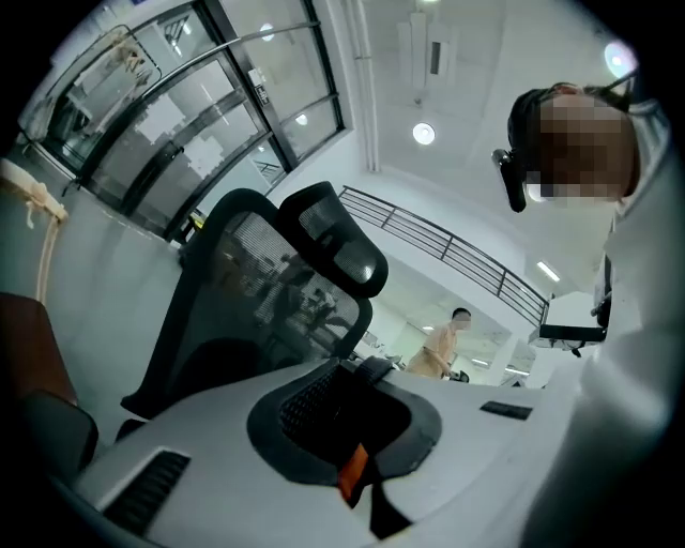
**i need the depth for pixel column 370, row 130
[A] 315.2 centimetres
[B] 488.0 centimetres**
[A] 315.2 centimetres

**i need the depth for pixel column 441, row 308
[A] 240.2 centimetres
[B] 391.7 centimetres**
[B] 391.7 centimetres

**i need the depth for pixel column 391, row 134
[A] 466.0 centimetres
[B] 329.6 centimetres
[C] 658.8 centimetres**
[B] 329.6 centimetres

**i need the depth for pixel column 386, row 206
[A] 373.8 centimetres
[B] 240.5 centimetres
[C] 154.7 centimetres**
[A] 373.8 centimetres

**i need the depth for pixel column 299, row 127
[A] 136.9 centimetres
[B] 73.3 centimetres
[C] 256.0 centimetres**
[C] 256.0 centimetres

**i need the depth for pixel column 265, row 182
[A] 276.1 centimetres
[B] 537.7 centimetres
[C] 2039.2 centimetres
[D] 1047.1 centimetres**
[A] 276.1 centimetres

